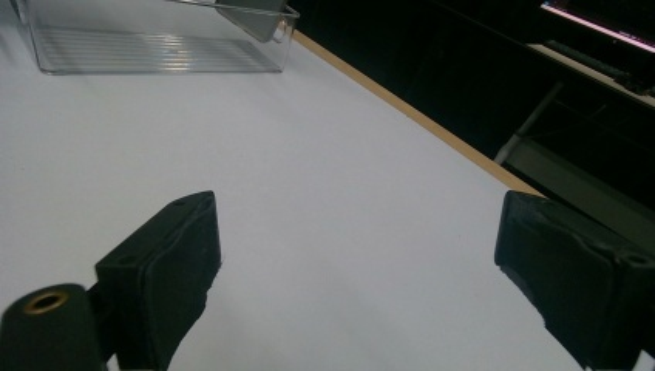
Which is further off, pixel (x=380, y=74) or pixel (x=162, y=91)? pixel (x=380, y=74)
What's the depth to pixel (x=566, y=263)? 2.8 inches
whats closer to the camera pixel (x=385, y=348) or pixel (x=518, y=235) pixel (x=518, y=235)
Is pixel (x=411, y=297) less than 4 inches out from the lens? no
what depth is pixel (x=28, y=252) at 6.5 inches
